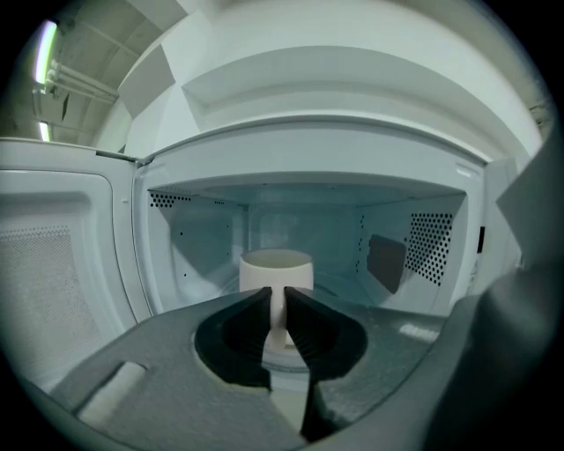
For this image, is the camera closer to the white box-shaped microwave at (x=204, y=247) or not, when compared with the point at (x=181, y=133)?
yes
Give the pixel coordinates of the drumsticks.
The camera can't see the drumsticks from here.
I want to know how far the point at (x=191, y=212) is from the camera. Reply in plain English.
From the viewpoint of this photo, the point at (x=191, y=212) is 17.7 centimeters away.
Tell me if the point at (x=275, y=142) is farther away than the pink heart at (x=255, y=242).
I can't spot any pink heart.
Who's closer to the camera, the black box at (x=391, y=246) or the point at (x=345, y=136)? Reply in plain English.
This photo doesn't show any black box.
